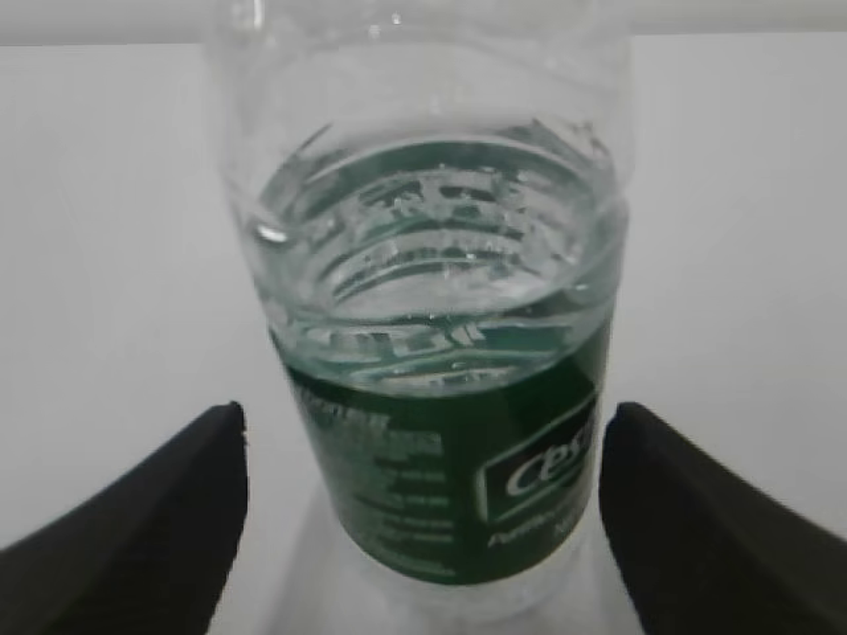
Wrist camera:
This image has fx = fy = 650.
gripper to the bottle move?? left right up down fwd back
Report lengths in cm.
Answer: Seen from the gripper's frame, the fingertips reach the bottle by moving 0.6 cm to the right, 1.0 cm up and 19.1 cm forward.
